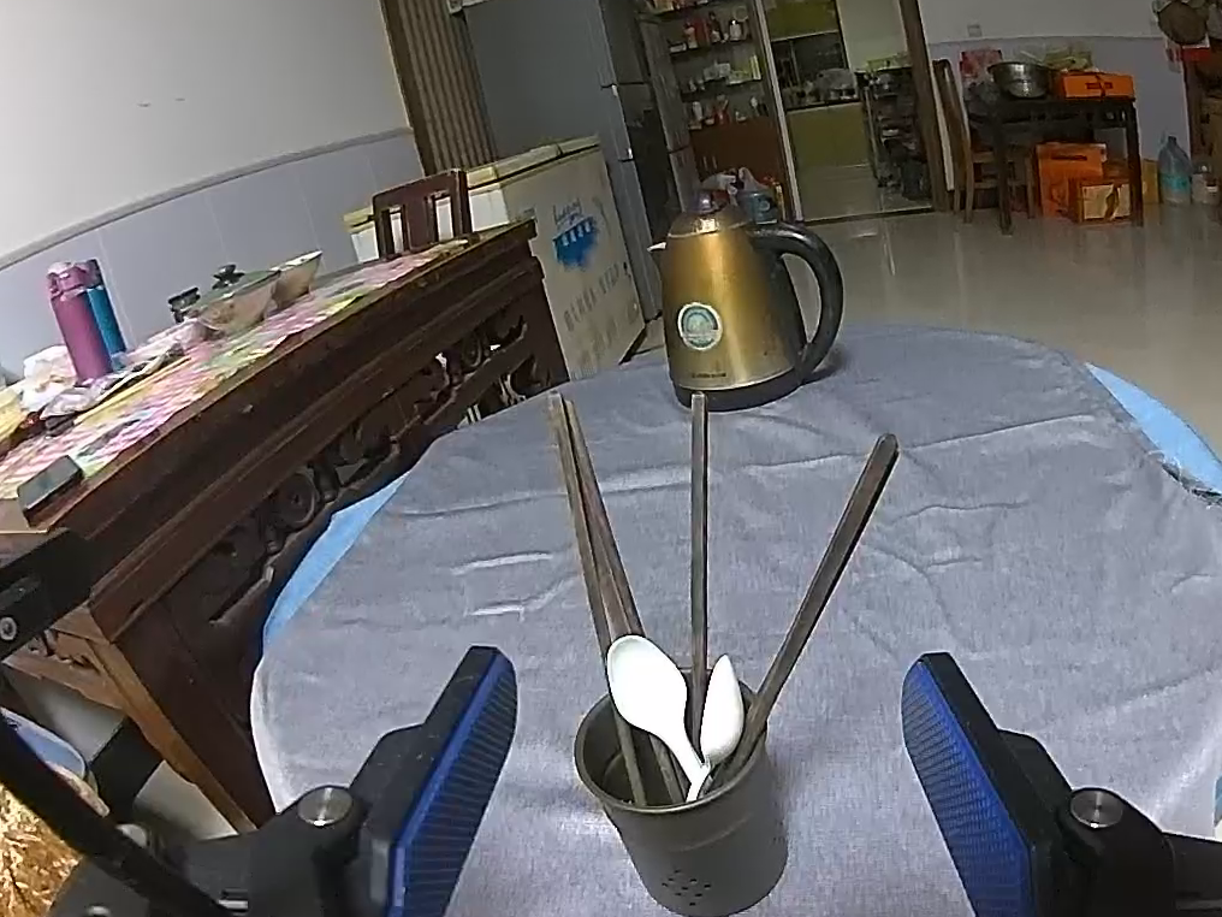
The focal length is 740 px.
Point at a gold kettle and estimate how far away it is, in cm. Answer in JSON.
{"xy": [740, 303], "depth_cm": 76.8}
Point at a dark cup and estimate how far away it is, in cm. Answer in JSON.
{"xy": [692, 833], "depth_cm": 26.3}
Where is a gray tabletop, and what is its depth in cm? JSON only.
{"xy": [1028, 556], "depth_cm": 48.6}
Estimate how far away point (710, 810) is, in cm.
26.0
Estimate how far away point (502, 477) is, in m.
0.774
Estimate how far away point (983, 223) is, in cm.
397.9
